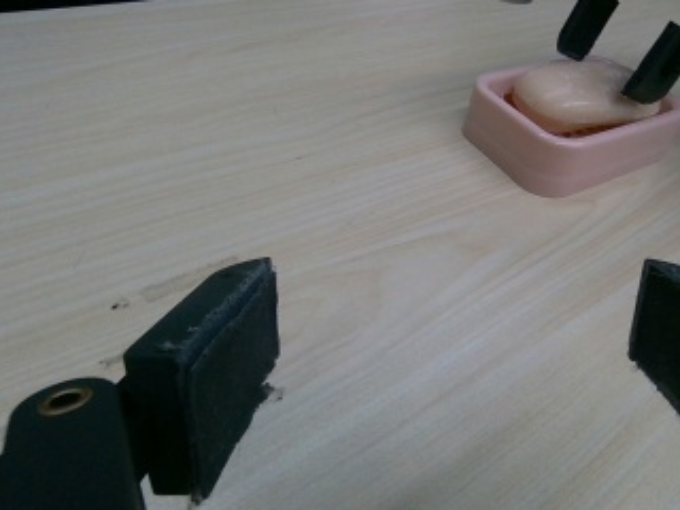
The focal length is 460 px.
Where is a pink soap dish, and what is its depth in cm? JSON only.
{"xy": [555, 164], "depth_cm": 24.7}
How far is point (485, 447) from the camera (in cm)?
16.0
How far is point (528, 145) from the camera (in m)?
0.249
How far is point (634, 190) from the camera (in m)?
0.275
